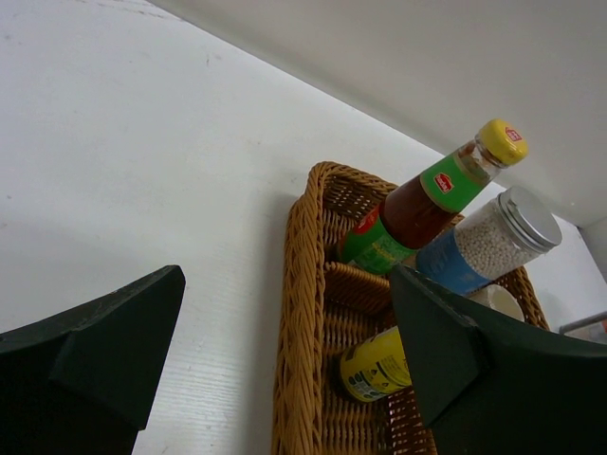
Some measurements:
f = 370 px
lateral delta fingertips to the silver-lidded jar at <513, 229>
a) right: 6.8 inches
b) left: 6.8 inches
a) right: 6.8 inches

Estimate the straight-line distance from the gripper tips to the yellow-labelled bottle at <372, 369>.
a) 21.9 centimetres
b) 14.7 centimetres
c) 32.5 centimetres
b) 14.7 centimetres

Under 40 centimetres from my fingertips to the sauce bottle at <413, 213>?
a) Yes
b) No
a) Yes

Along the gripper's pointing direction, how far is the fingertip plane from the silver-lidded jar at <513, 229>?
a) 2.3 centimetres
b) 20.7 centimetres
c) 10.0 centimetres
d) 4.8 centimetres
c) 10.0 centimetres

